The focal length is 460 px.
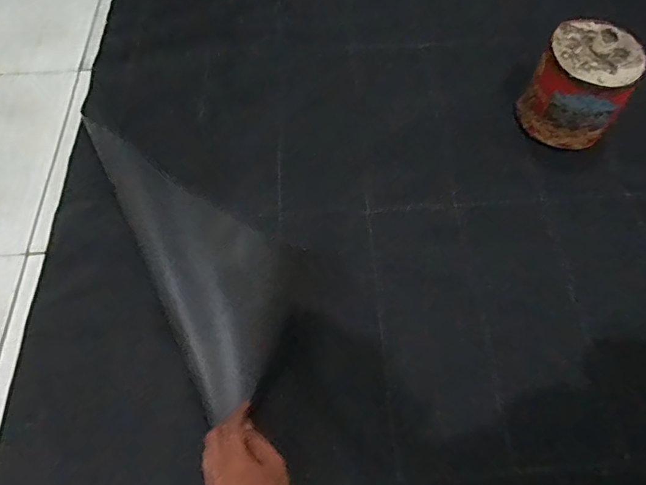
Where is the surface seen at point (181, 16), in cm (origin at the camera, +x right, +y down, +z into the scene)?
(-28.4, -45.6, 94.5)

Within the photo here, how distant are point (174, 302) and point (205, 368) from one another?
0.105 meters

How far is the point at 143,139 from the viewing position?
79.0cm

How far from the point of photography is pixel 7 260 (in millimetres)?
740

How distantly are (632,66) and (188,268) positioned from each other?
0.712m

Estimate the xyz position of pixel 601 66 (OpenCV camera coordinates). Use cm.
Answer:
(40.6, -25.7, 64.6)

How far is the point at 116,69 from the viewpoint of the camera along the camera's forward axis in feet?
2.843

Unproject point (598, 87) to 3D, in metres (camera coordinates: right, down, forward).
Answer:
(0.404, -0.226, 0.649)

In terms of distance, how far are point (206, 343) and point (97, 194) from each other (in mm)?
304

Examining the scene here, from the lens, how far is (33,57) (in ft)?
3.143

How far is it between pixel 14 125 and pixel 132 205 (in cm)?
30.1

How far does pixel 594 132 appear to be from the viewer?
28.13 inches

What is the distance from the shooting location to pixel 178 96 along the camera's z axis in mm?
838

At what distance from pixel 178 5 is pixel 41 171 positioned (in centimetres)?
43.6

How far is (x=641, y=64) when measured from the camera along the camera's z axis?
2.107 feet

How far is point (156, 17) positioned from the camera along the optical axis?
938 mm

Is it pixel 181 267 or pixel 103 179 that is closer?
pixel 181 267

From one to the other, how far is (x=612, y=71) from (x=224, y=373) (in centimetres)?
69.5

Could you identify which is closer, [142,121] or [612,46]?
[612,46]

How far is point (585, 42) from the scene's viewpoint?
2.194ft

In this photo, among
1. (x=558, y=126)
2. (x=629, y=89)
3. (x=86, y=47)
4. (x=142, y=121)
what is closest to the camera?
(x=629, y=89)

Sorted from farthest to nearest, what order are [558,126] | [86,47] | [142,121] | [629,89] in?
[86,47], [142,121], [558,126], [629,89]
